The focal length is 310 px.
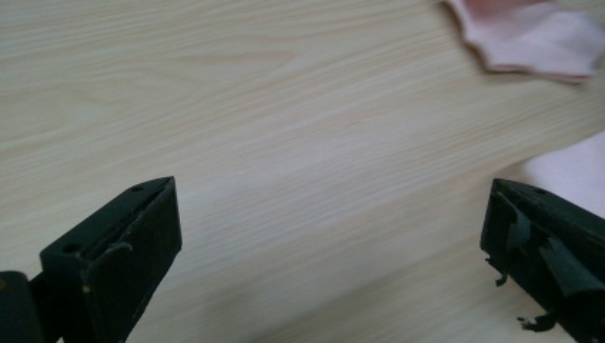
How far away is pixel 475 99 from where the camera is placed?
0.176 meters

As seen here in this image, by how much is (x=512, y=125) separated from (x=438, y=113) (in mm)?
41

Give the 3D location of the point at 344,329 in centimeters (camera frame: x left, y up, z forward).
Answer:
(-1.6, -5.9, 11.5)

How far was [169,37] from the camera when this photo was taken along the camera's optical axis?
0.188 meters

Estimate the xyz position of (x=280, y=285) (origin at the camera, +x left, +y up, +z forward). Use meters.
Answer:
(0.009, -0.045, 0.122)

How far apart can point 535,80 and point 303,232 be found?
6.70 inches

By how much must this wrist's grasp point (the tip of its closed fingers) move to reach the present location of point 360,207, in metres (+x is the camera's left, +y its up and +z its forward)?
(-0.016, -0.009, 0.026)

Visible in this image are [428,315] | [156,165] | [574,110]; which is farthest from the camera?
[574,110]

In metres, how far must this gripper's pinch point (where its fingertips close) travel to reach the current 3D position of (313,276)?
0.037

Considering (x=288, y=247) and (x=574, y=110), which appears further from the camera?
(x=574, y=110)

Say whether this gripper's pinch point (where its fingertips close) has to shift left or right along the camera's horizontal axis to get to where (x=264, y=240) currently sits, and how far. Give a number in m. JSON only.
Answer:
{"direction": "left", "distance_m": 0.026}

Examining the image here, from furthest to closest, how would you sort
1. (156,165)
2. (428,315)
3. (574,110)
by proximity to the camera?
(574,110)
(156,165)
(428,315)

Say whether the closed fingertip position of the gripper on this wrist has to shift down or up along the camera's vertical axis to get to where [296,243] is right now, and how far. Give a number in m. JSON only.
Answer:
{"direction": "down", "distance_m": 0.023}

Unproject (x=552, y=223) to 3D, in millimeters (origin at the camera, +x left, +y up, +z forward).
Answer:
(-56, -12, 68)

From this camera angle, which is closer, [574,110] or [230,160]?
[230,160]

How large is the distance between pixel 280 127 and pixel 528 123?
0.445ft

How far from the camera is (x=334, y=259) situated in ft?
0.420

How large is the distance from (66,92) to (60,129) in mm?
25

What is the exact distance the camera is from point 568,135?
166mm

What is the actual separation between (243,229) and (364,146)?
0.072 metres

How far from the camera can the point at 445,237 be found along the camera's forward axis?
13.4 centimetres

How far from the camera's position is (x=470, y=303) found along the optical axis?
0.399 feet

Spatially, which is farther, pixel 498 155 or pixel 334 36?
pixel 334 36

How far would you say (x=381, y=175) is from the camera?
148 mm

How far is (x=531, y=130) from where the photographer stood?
0.166 meters

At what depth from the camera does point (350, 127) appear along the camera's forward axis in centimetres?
16.2

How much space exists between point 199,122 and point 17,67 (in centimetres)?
11.0
